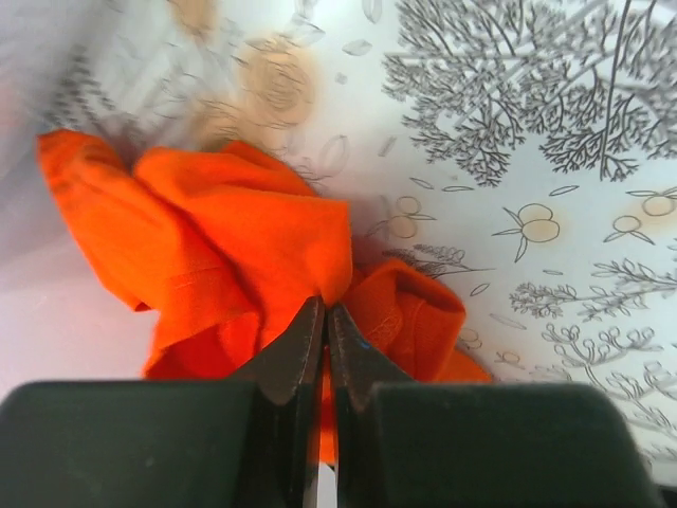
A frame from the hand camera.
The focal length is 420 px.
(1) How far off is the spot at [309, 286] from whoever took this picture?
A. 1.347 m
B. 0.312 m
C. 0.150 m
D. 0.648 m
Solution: C
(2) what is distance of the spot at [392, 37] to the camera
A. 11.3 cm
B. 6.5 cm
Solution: A
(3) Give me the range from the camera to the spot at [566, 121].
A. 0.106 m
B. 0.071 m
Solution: A
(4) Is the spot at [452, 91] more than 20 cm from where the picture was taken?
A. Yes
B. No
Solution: B
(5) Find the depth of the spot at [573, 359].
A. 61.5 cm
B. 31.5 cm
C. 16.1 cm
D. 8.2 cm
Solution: C
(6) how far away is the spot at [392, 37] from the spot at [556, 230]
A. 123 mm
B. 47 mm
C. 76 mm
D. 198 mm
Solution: C
